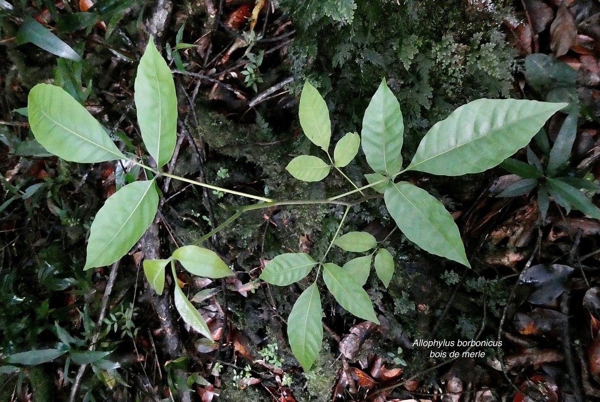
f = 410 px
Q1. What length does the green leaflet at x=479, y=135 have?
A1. 9.1cm

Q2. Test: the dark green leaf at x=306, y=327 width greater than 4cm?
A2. no

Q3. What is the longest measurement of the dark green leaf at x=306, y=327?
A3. 5.6cm

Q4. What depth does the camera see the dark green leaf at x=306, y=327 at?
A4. 27.1cm

